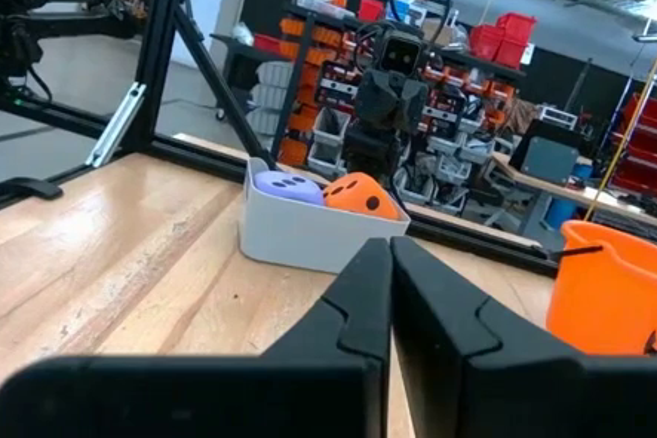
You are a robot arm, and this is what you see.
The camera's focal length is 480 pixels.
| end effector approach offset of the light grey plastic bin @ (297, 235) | 14.9 in |
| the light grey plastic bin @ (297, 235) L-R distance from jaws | 2.3 in to the left |
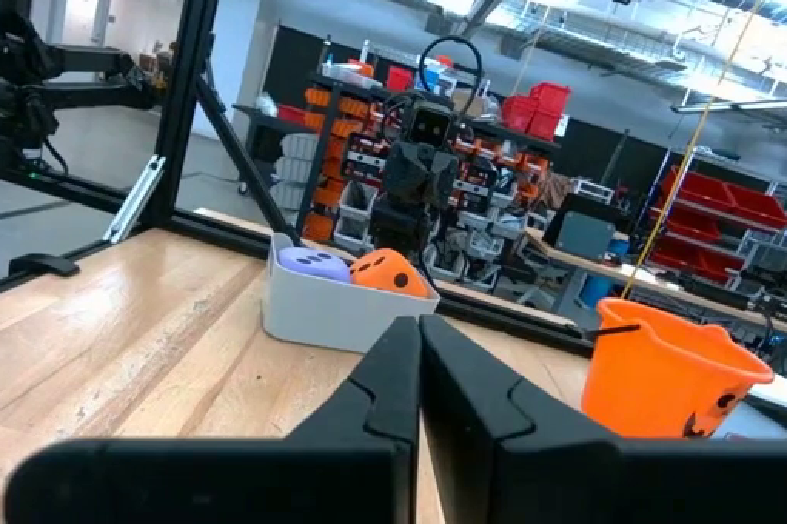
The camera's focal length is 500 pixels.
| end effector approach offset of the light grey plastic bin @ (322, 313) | 14.9 in |
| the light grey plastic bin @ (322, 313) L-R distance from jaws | 2.3 in to the left |
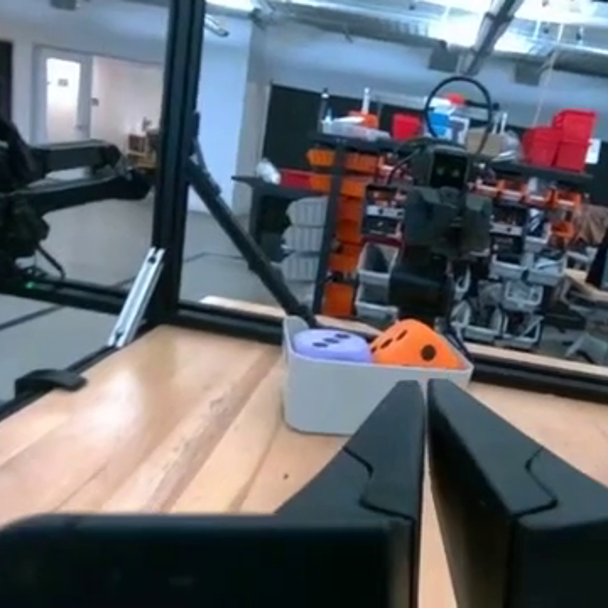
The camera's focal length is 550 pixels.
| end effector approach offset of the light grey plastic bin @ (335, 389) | 14.7 in |
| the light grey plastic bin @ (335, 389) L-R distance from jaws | 1.7 in to the left |
